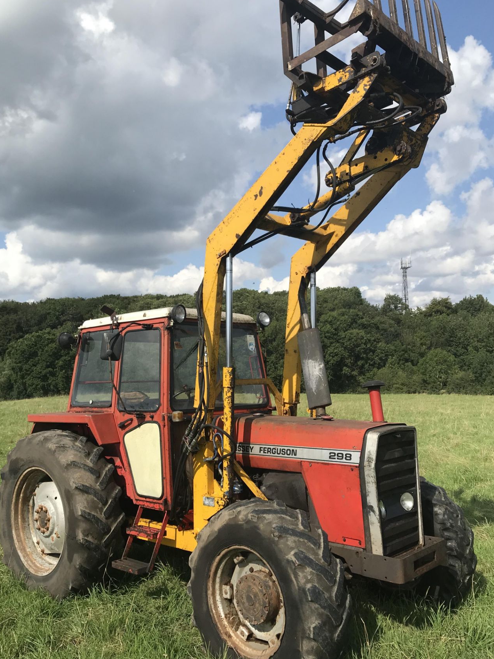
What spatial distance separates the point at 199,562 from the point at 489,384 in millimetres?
42143

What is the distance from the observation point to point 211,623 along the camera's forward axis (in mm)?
3475

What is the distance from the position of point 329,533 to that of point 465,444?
29.0 feet

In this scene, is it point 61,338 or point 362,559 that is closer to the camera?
point 362,559

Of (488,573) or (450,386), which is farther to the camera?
(450,386)

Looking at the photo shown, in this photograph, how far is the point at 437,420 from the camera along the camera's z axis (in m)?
16.3

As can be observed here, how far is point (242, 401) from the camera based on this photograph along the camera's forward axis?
4945mm

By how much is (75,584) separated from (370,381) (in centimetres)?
281

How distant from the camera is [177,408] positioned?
14.7 ft

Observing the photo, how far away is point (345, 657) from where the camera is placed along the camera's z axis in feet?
10.9

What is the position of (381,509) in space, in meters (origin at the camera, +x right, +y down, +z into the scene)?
(0.86, 1.15, 3.46)

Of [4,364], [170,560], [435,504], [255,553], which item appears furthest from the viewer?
[4,364]

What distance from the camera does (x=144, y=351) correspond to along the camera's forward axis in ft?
15.6

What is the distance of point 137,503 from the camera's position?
15.1 ft

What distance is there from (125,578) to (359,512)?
7.74 feet

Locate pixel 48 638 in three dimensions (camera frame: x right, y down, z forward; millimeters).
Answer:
(-1375, 2139, 3695)

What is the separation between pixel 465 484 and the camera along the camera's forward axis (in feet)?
26.6

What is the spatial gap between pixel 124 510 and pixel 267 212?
3.03 metres

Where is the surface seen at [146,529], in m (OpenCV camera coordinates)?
(-0.82, 1.64, 4.43)

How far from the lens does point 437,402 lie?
2496 centimetres

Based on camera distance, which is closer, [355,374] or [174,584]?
[174,584]

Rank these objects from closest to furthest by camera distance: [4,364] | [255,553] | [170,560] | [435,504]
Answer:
[255,553] → [435,504] → [170,560] → [4,364]

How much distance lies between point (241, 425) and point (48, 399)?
25434 millimetres
